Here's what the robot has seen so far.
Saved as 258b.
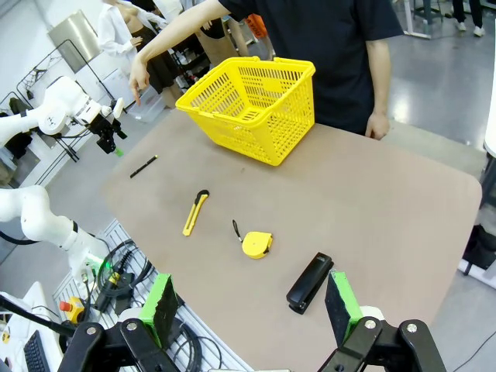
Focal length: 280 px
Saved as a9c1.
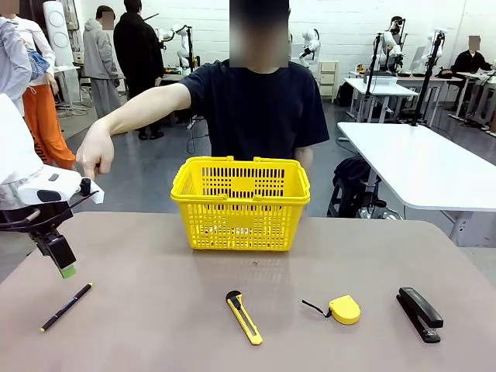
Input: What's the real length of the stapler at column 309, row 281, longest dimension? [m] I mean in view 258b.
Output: ~0.12m.
